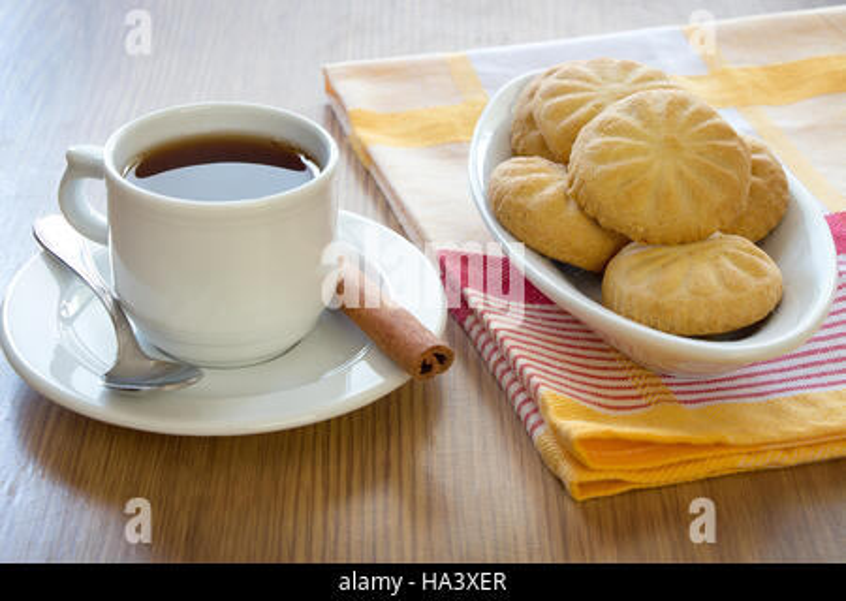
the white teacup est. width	91 millimetres
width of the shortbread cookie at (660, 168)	65 millimetres
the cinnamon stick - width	16 millimetres
